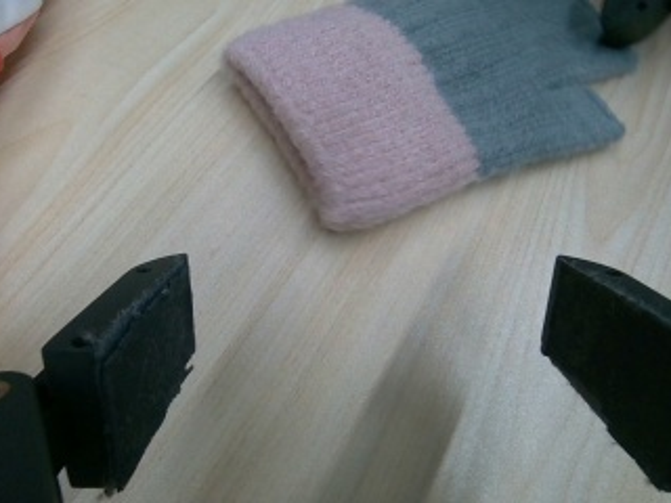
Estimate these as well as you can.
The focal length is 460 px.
Say whether the spot at pixel (271, 118) is located less than 0.32 m from the camera that shot this. (Y/N) Y.
Find the depth of the spot at pixel (638, 470). (Unit: m) 0.120 m or so.
What's the as-the-crow-flies distance from the spot at pixel (470, 472) to the spot at pixel (592, 32)? (Unit: m) Straight line: 0.175 m.
